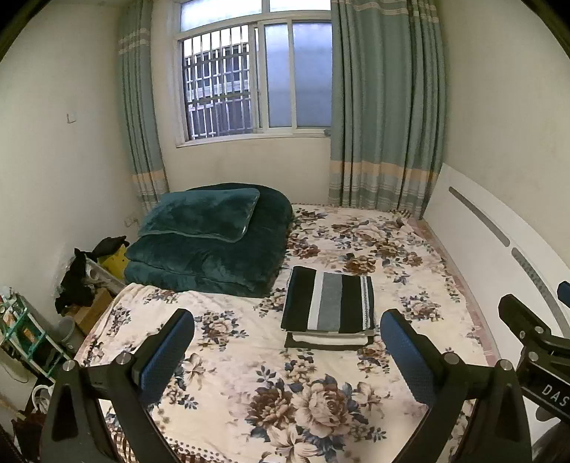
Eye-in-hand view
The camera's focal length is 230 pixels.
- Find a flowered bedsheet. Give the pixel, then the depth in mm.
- [303, 392], 556 mm
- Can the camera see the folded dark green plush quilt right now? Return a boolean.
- True
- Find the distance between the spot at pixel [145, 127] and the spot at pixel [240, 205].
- Roughly 1211 mm
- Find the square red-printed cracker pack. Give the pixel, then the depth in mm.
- I don't see any square red-printed cracker pack in this image.
